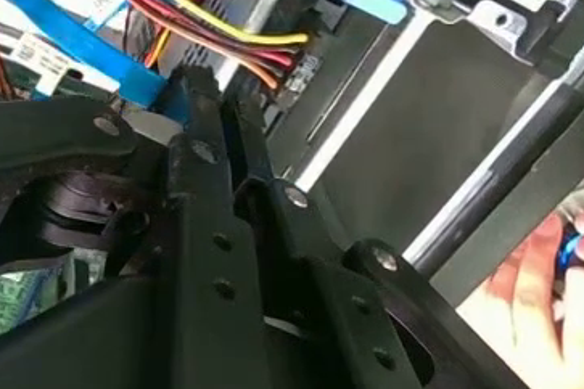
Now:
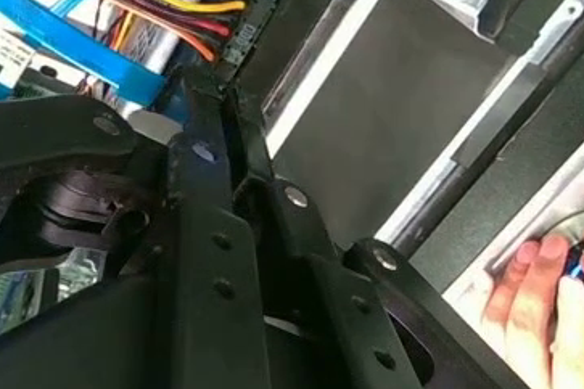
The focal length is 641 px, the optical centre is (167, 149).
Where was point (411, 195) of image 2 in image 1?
[450, 201]
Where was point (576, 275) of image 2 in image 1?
[571, 256]
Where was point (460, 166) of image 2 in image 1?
[497, 175]
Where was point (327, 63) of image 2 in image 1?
[377, 85]
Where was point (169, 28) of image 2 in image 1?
[232, 56]
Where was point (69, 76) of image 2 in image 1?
[95, 78]
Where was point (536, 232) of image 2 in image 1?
hidden
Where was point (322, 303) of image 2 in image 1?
on the gripper
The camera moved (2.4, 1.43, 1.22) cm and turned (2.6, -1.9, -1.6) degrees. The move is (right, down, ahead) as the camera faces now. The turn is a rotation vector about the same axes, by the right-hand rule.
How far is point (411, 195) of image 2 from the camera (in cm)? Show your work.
In image 1: (450, 201)
Lens distortion: small
With the camera's turn undone = (450, 201) rotated by (-2.6, 1.9, 1.6) degrees = (475, 240)
Parallax in x = 475 - 411 = 64 px
Pixels from centre = 475 - 167 = 308 px
Depth = (focal length × move right - pixels from centre × move ahead) / parallax = (641 × 2.4 - 308 × 1.22) / 64 = (1538.4 - 375.76) / 64 = 1162.64 / 64 = 18.2 cm
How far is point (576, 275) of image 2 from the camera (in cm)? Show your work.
In image 1: (571, 256)
Lens distortion: too large to triangulate
Depth by eye ≈ 37.8 cm
